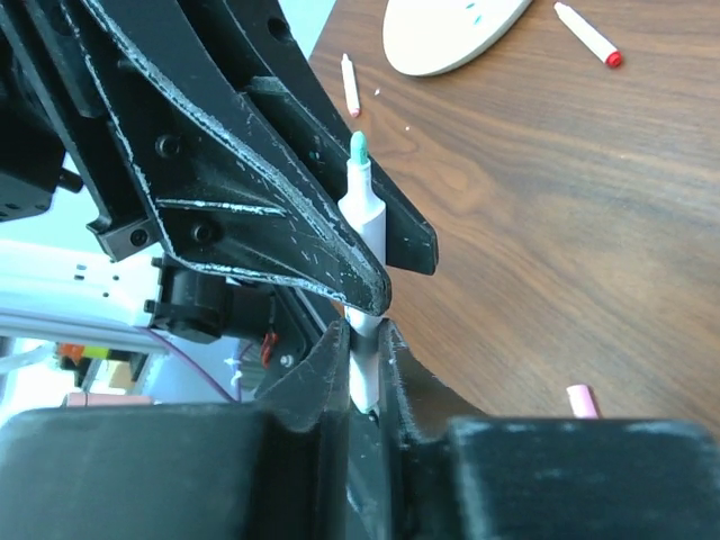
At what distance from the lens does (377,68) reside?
1.681 ft

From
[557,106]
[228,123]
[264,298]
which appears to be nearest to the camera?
[228,123]

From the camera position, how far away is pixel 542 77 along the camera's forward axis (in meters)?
0.336

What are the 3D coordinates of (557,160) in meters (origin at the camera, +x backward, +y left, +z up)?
(-0.311, -0.133, 0.082)

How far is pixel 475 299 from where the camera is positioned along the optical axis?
337mm

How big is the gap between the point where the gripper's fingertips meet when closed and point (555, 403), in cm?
18.2

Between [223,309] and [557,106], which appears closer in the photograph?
[557,106]

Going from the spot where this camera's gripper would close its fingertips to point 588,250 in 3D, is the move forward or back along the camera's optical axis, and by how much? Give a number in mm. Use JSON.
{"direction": "forward", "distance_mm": 131}

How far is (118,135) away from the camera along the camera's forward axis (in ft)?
0.404

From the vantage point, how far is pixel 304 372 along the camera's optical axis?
0.098 meters

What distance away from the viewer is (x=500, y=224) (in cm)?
33.5

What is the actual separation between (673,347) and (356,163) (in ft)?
0.718

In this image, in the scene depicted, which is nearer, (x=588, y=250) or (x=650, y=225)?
(x=650, y=225)

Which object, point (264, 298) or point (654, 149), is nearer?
point (654, 149)

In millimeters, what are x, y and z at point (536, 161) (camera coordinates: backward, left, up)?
(-324, -123, 85)

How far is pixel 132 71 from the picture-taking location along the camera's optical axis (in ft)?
0.384

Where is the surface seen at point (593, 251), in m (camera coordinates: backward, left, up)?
(-0.277, -0.142, 0.016)

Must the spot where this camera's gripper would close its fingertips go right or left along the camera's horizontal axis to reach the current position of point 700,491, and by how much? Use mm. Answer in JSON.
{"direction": "right", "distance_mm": 24}

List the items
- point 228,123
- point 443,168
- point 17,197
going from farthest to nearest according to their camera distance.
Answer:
point 443,168 > point 17,197 > point 228,123

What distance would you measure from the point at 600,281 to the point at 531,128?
0.435 ft

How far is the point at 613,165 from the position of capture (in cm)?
28.0

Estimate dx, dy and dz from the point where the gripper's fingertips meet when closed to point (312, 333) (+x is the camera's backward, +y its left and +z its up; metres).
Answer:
(-0.334, 0.061, -0.044)

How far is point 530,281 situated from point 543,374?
6.3cm

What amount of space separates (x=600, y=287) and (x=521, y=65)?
197 mm

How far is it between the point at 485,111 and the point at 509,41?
6.3 centimetres

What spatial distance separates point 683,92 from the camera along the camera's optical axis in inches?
10.19

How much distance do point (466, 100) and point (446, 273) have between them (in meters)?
0.158
